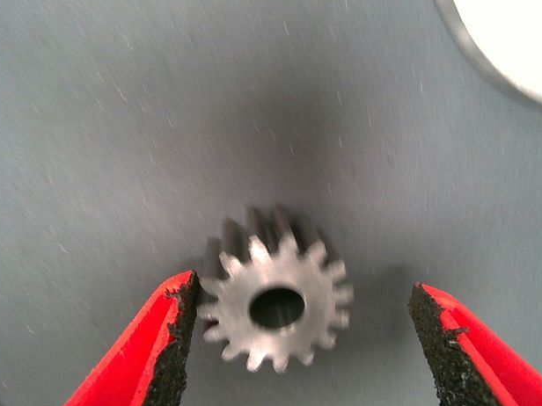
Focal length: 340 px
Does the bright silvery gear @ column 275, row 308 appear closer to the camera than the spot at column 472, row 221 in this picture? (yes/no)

Yes

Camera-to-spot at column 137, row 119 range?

About 3.7 inches

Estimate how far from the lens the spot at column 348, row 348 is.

About 5.1 inches

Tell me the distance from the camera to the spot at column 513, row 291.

About 5.1 inches

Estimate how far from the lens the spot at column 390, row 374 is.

About 5.4 inches

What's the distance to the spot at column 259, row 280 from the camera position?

About 3.4 inches

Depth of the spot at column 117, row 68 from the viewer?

About 3.5 inches

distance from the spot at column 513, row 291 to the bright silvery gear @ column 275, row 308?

About 3.9 inches

